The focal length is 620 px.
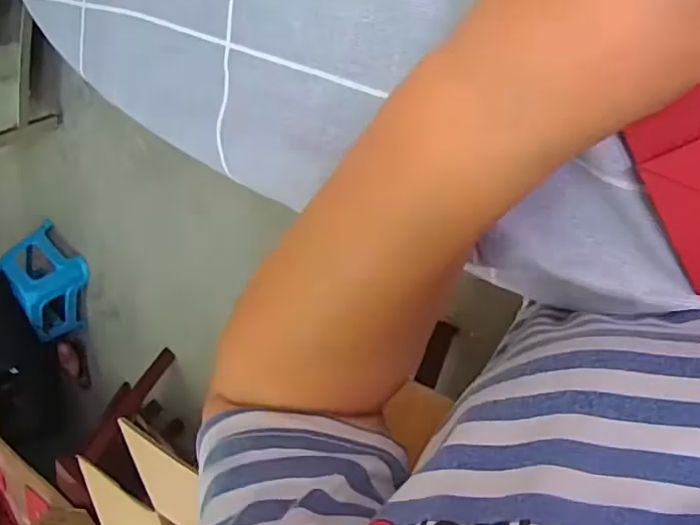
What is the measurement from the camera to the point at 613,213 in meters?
0.247

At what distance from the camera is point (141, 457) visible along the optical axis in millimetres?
699

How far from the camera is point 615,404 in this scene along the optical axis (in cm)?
17.7

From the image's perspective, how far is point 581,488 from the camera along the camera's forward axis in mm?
161

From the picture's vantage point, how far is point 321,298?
0.704ft

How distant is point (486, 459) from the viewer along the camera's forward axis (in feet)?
0.605
